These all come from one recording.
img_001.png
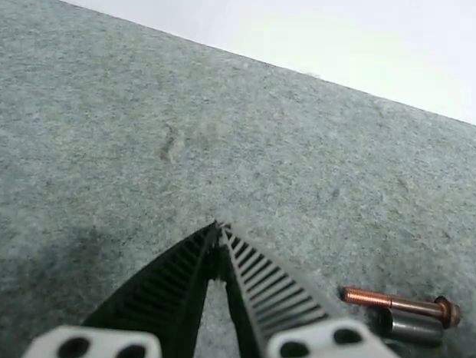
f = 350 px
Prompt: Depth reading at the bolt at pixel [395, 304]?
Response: 21.7 cm

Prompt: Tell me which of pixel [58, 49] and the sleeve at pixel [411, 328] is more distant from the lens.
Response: pixel [58, 49]

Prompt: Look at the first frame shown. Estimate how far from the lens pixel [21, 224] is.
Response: 21.2 cm

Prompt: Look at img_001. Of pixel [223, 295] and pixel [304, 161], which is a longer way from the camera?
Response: pixel [304, 161]

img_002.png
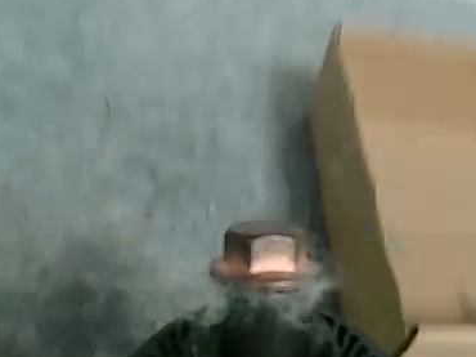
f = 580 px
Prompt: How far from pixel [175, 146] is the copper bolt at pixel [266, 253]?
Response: 16.5 cm

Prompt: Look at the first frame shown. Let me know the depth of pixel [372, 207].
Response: 28.8 cm

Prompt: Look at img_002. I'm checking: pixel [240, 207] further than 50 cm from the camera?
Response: no

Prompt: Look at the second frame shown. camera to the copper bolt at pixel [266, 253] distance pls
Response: 11.5 cm

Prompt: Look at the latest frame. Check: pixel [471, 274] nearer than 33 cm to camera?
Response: yes

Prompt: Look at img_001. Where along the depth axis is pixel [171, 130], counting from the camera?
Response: 30.4 cm

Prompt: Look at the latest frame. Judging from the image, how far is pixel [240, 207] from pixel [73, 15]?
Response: 15.4 cm

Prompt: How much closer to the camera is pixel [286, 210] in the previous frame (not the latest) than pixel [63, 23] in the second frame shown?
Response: 5.8 cm

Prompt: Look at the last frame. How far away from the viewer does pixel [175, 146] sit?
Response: 27.3 cm

